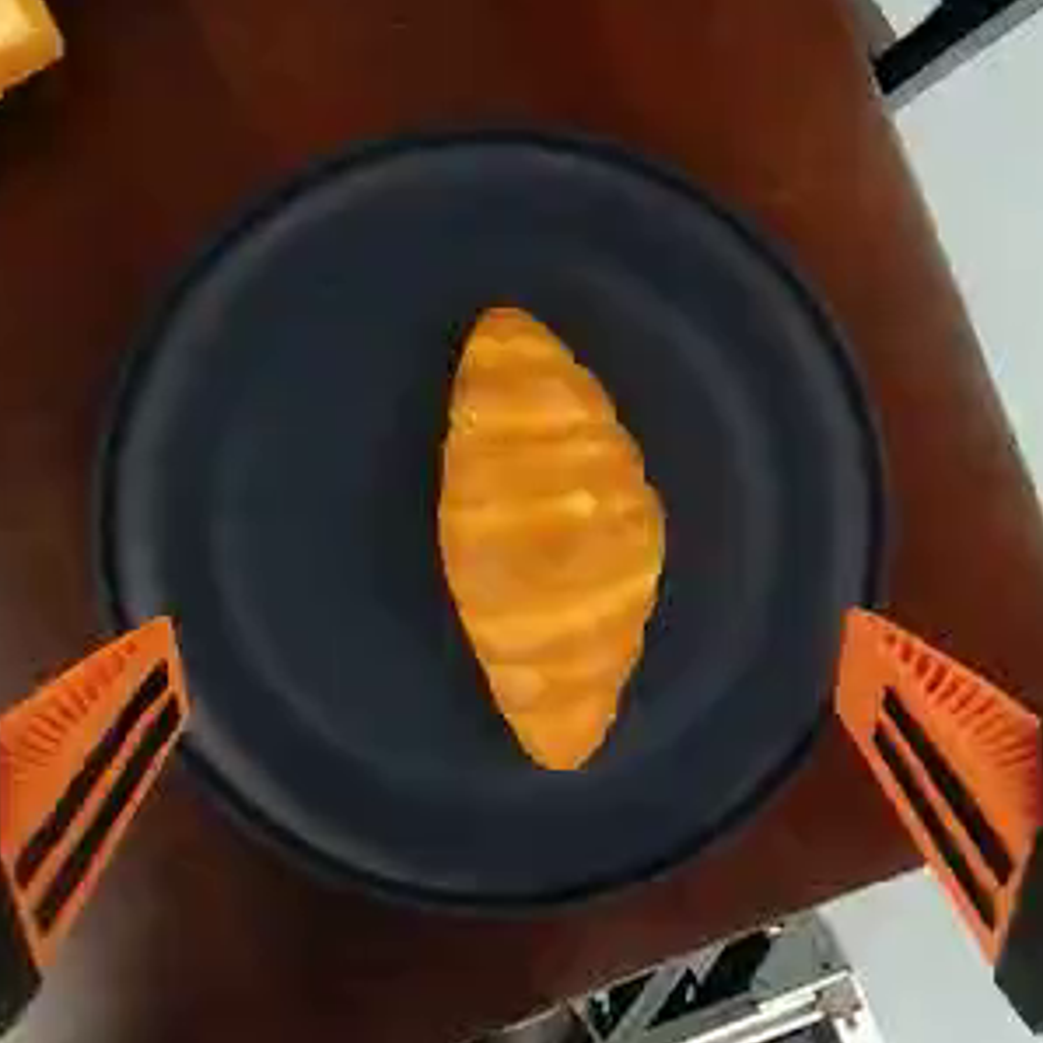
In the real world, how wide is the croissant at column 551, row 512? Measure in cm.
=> 6.7
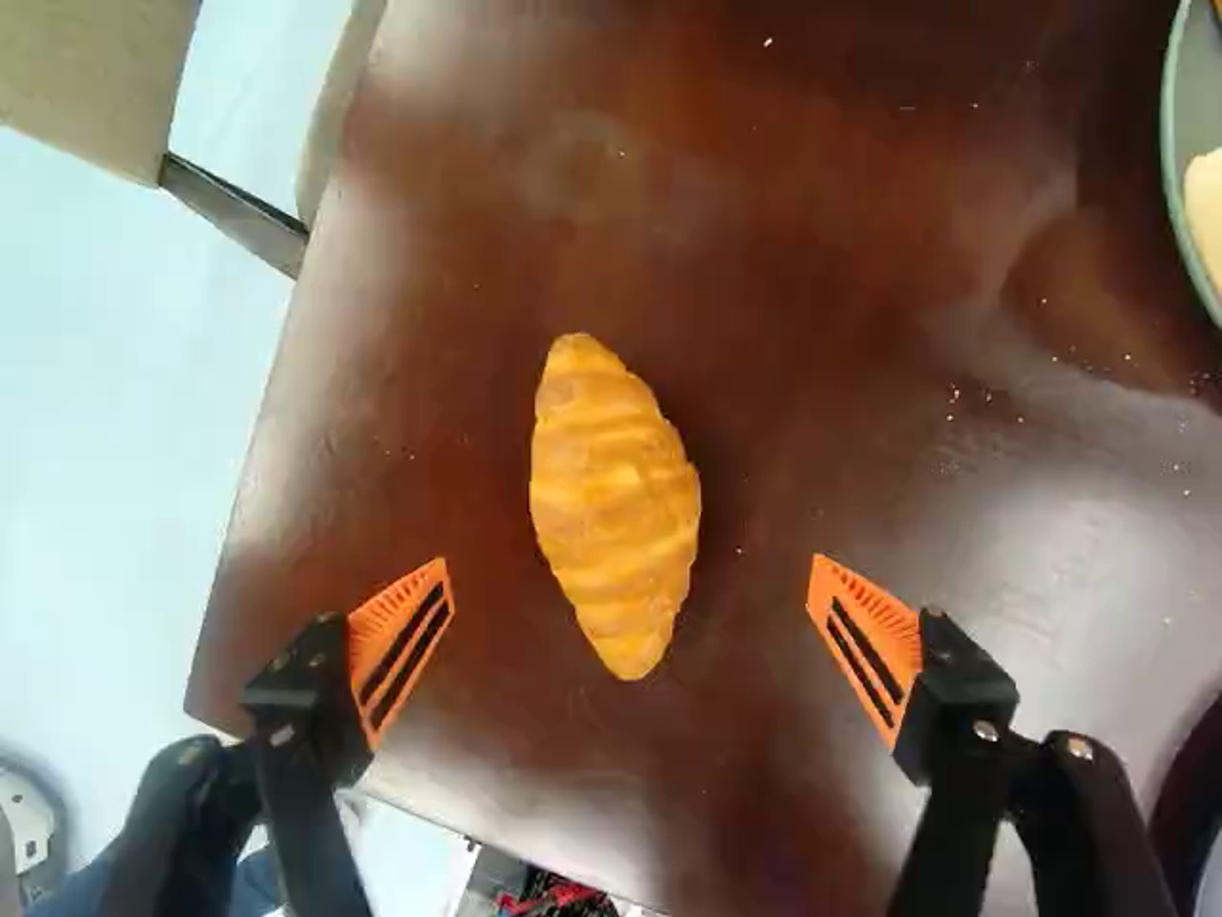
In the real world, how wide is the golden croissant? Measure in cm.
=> 6.6
